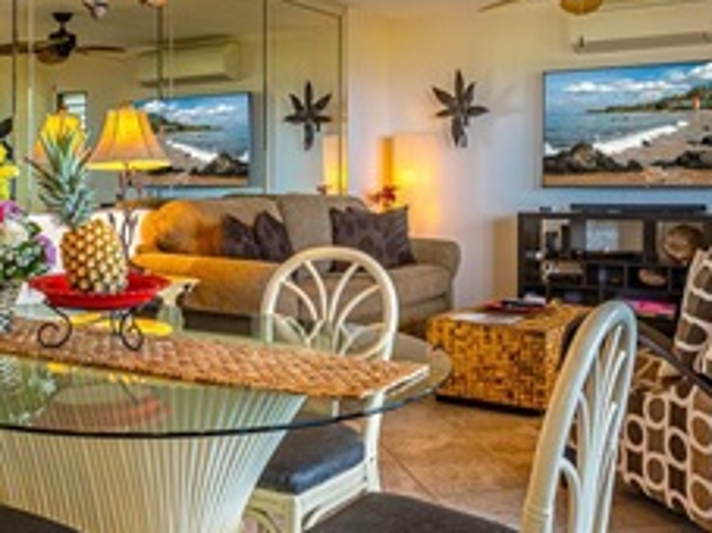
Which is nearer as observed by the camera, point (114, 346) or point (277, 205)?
point (114, 346)

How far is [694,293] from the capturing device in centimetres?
279

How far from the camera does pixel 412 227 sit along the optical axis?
7.38 m

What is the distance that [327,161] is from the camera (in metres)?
6.84

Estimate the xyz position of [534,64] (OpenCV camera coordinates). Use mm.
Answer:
(1321, -1538, 6930)

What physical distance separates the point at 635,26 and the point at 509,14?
950 millimetres

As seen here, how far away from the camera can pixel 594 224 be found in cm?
661

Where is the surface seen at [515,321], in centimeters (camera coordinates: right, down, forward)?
(78, 26, 472)

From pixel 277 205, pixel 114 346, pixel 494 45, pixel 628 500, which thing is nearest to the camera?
pixel 114 346

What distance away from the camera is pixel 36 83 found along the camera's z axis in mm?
4363

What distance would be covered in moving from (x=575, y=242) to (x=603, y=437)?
17.3 ft

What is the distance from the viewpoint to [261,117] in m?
6.17

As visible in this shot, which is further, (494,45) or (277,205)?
(494,45)

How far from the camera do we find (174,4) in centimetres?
536

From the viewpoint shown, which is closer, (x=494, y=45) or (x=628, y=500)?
(x=628, y=500)

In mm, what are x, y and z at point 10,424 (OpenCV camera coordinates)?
(-553, 249, 1448)

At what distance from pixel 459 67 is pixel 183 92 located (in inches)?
98.4

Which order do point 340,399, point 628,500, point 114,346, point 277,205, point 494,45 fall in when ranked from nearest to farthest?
point 340,399
point 114,346
point 628,500
point 277,205
point 494,45

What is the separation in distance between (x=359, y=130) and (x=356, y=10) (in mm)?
918

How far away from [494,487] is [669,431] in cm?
72

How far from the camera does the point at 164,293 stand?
2.55 meters

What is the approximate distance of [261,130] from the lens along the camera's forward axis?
6.18 metres

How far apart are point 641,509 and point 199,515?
2.01 meters
